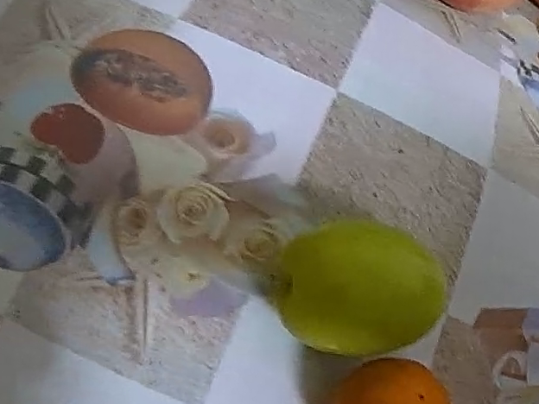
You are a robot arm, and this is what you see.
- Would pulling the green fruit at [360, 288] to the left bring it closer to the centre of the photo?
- Yes.
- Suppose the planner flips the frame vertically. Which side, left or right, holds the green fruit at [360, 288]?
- Right.
